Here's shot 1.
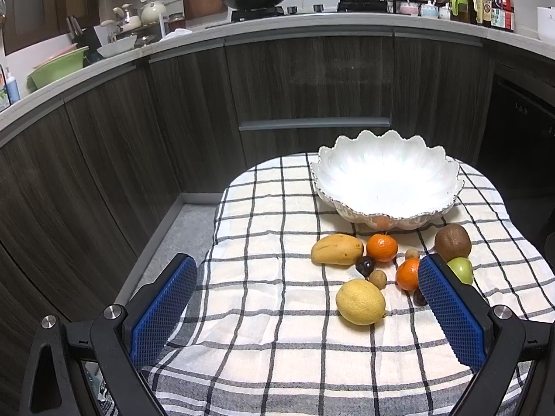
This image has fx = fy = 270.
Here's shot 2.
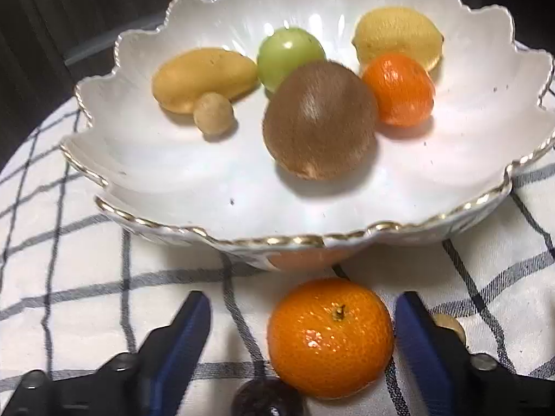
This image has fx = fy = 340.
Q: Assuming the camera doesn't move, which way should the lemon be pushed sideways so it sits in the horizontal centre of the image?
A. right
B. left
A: B
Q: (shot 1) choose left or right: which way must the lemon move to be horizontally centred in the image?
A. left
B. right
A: A
